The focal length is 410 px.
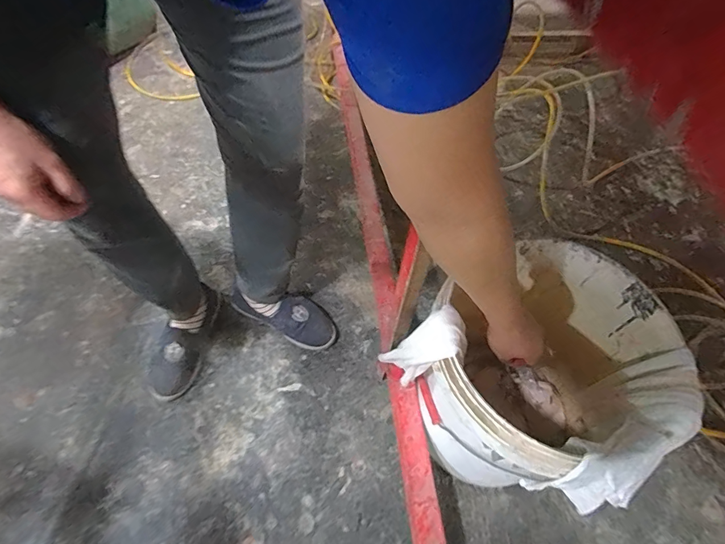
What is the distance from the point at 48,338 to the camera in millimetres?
848

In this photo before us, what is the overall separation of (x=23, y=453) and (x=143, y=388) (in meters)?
0.210

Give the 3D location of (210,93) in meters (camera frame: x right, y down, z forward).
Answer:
(-0.185, -0.217, 0.498)

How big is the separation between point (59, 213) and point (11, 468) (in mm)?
551

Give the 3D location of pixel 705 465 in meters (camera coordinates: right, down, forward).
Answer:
(0.651, 0.368, 0.777)

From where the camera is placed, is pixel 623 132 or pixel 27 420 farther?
pixel 623 132

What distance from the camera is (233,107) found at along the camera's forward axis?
0.493 m

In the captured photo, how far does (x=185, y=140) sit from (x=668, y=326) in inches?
48.09

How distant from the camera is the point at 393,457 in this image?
75.7 centimetres

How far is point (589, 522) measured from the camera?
716 millimetres

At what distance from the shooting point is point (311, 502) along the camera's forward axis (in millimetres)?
708

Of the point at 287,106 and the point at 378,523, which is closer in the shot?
the point at 287,106

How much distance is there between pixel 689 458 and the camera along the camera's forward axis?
0.783m

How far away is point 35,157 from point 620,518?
101.4 centimetres

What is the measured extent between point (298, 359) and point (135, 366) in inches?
12.77

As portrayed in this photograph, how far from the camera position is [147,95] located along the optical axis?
4.176ft

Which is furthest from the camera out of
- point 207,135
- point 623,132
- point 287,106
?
point 623,132

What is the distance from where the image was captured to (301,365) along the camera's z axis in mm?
846

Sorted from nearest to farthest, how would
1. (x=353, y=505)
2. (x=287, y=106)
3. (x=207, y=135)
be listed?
(x=287, y=106)
(x=353, y=505)
(x=207, y=135)

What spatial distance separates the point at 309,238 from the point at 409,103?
0.839 meters

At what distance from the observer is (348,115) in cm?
114.1

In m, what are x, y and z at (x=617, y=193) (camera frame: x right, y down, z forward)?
(0.756, -0.234, 1.215)

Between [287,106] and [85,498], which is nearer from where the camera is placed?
[287,106]
